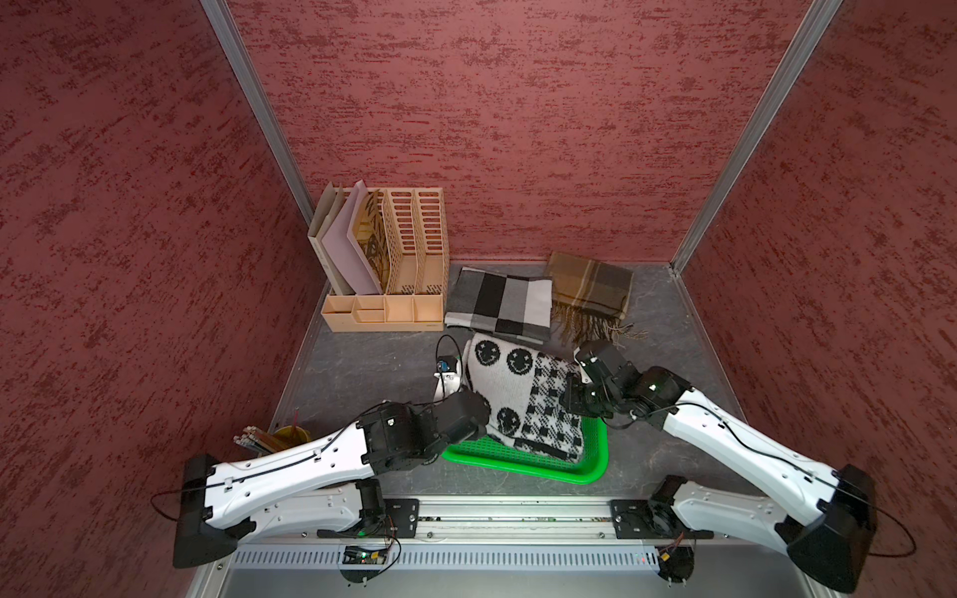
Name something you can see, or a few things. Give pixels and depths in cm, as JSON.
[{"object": "yellow patterned book", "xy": [369, 235], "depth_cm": 100.9}, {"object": "beige folder", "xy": [338, 286], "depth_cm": 99.3}, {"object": "lilac folder", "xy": [351, 265], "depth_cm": 99.0}]
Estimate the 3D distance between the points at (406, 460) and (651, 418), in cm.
35.4
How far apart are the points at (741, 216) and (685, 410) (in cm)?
72.7
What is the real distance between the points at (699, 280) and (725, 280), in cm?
13.0
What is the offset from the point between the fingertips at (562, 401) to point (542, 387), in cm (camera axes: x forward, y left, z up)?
1.2, 4.2, 2.8
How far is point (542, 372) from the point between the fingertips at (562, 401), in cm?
7.6
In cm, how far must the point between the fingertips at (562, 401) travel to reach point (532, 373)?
9.2
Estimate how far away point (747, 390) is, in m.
0.944
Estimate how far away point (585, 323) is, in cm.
106.8
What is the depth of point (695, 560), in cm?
71.4
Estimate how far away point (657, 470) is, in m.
0.822
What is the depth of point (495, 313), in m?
1.069
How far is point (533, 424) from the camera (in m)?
0.761
